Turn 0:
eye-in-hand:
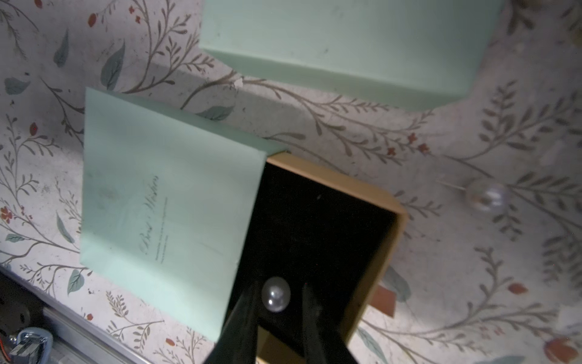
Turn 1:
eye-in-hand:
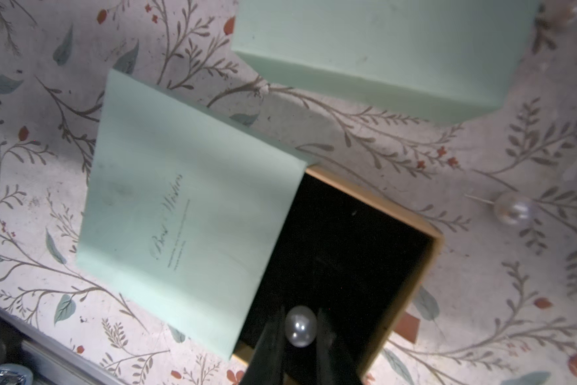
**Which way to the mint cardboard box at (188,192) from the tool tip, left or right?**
Left

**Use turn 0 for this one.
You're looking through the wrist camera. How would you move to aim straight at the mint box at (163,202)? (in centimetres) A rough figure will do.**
Left by 6 centimeters, then up by 4 centimeters

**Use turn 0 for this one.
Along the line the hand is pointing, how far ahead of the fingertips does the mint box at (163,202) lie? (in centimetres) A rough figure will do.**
2 centimeters

